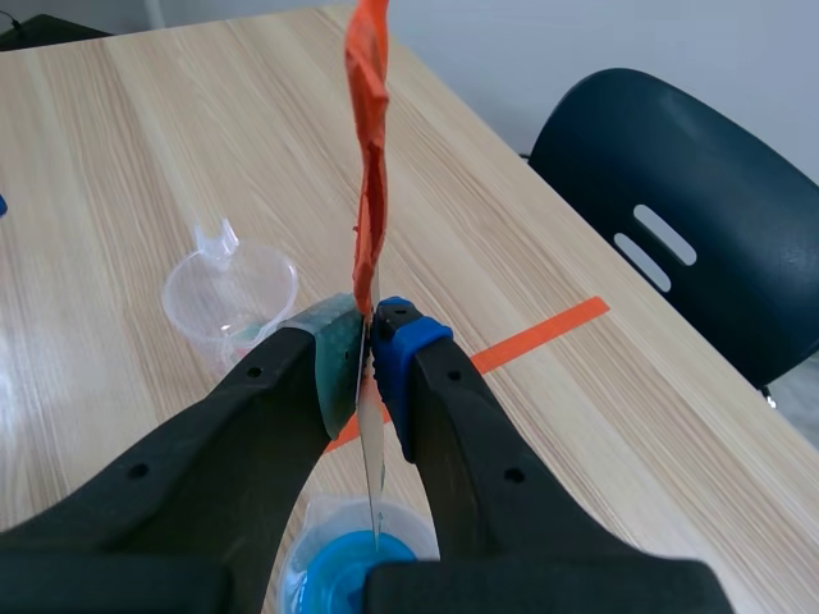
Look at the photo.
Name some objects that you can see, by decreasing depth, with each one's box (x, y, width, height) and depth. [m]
1. dark blue chair: [530, 69, 289, 319]; 0.587 m
2. orange tape strip: [325, 297, 284, 156]; 0.456 m
3. clear plastic cup: [163, 220, 134, 155]; 0.419 m
4. clear plastic container: [278, 496, 161, 118]; 0.320 m
5. blue round lid: [297, 531, 118, 83]; 0.318 m

